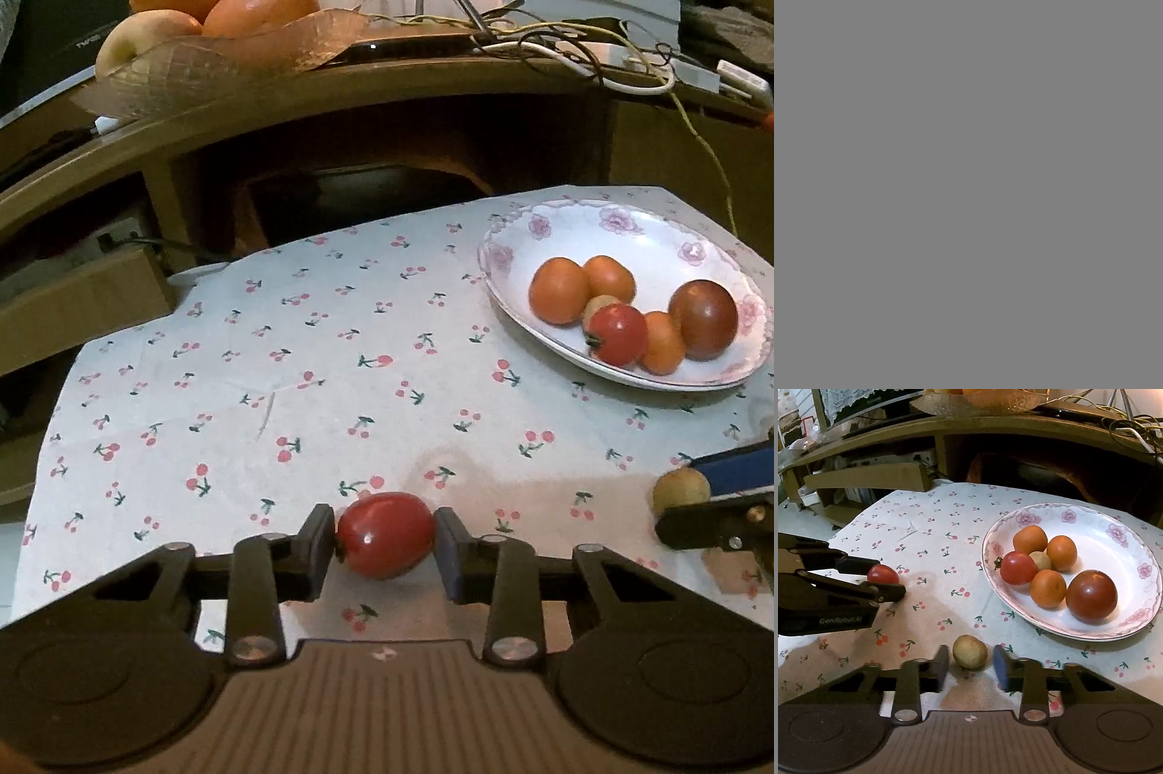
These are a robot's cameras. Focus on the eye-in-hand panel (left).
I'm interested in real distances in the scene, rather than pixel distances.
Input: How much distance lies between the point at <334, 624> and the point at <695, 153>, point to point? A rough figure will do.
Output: 21 inches.
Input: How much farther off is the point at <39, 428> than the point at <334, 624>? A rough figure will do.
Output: 11 inches.
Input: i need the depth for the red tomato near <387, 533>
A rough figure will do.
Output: 5 inches.
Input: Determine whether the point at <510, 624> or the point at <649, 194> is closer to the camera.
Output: The point at <510, 624>.
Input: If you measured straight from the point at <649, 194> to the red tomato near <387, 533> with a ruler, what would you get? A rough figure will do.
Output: 17 inches.
